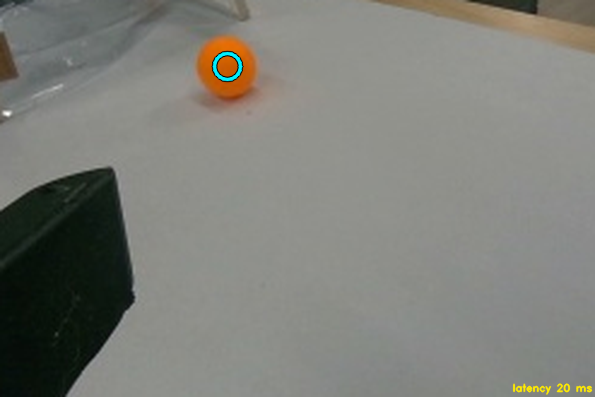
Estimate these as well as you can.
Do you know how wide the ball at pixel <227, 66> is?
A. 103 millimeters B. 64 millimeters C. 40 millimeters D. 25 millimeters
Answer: C
